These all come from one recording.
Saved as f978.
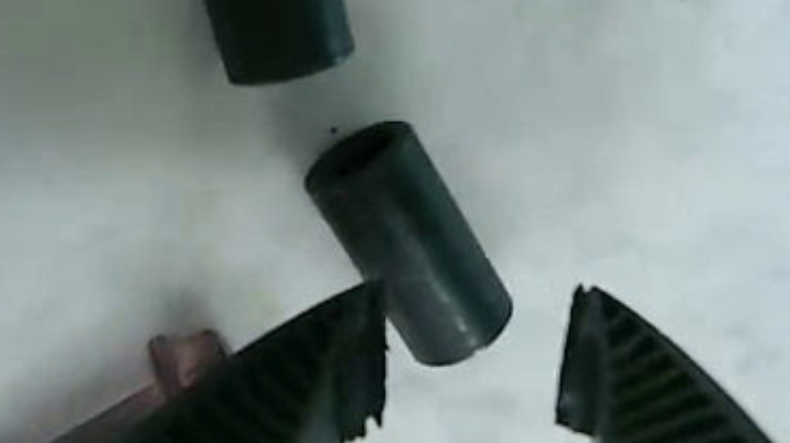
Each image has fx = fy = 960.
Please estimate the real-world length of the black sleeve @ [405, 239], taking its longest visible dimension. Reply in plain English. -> Roughly 3.9 cm.
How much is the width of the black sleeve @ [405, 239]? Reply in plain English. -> The black sleeve @ [405, 239]: about 1.8 cm.
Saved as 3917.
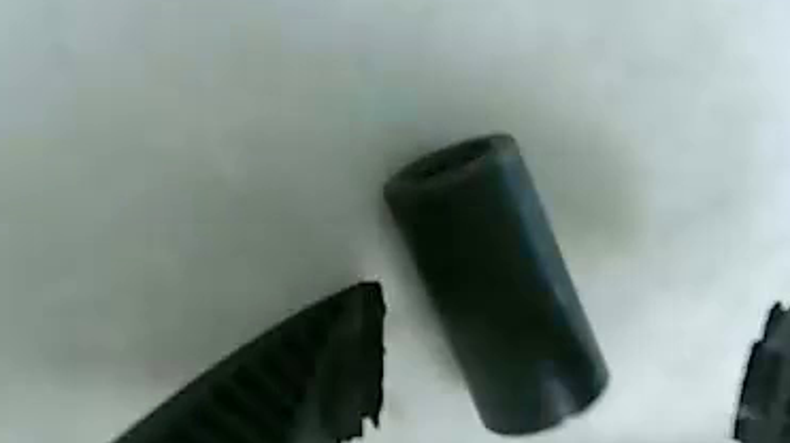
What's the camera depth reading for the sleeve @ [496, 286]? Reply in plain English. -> The sleeve @ [496, 286] sits about 11.6 cm away.
